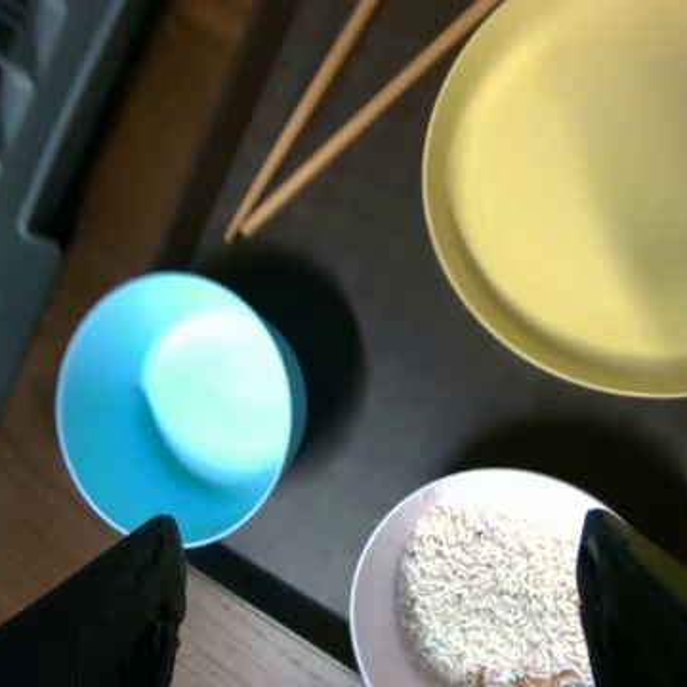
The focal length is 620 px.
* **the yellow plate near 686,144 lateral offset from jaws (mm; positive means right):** 133
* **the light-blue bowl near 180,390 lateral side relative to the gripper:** left
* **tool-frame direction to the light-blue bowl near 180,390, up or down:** down
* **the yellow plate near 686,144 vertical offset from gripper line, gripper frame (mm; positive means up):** 39
